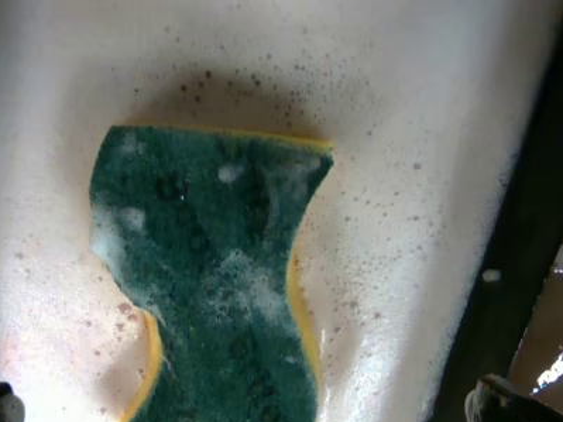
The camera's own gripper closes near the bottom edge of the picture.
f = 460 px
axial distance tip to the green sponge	6 cm
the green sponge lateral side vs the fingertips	left
